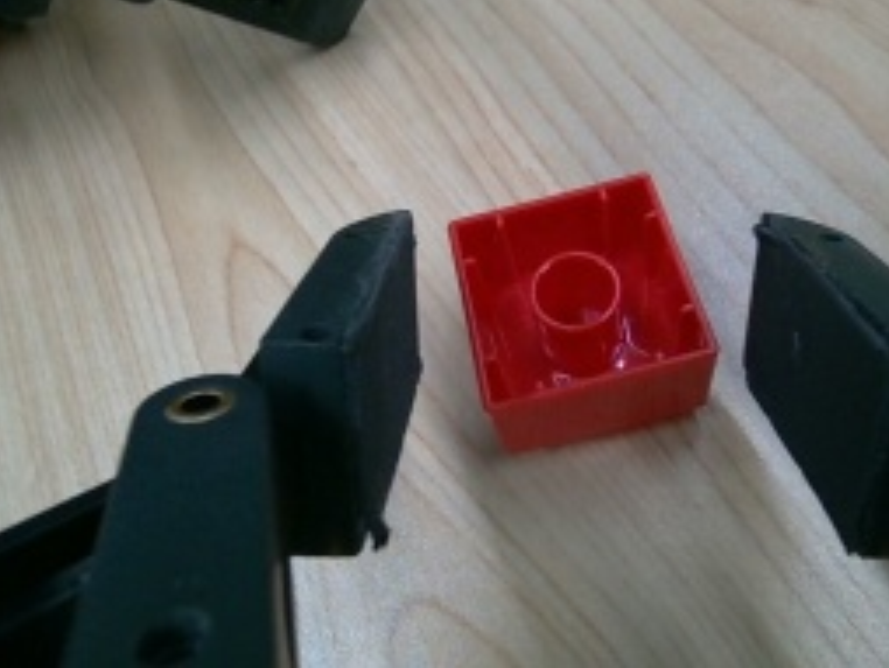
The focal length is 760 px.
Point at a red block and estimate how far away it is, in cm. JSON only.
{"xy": [589, 327], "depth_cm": 10.6}
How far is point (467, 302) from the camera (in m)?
0.094
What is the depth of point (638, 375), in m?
0.102
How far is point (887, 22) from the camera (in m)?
0.156
